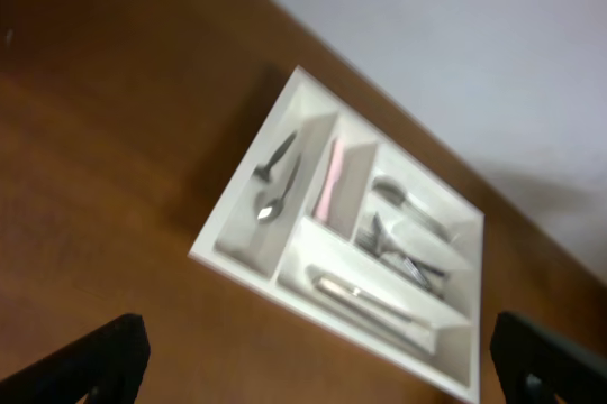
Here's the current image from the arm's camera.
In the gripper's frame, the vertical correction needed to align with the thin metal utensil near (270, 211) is 142 millimetres down.
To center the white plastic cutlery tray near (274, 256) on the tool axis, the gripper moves 54 millimetres to the left and 166 millimetres down.
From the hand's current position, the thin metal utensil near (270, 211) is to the left.
